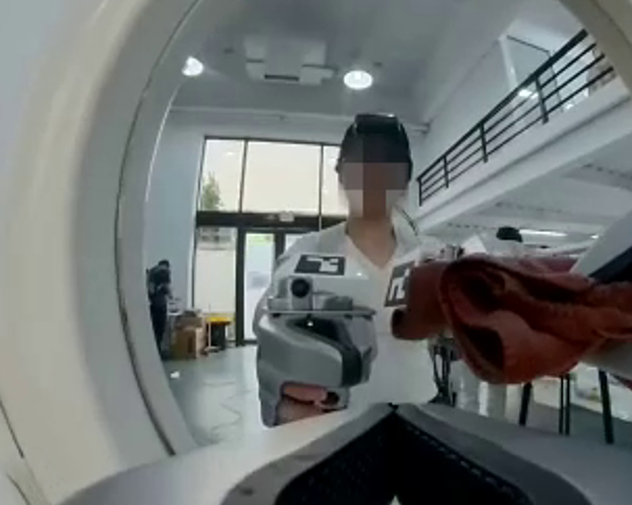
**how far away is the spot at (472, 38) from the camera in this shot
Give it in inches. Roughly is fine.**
Its depth is about 157 in.

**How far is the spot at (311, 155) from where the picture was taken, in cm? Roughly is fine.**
Approximately 671 cm.

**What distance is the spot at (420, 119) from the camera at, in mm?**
It's 6221 mm away.

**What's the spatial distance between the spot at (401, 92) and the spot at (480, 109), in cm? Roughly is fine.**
Looks like 186 cm.

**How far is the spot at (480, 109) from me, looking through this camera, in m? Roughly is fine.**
The depth is 4.34 m.

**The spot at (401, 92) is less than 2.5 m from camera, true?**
no

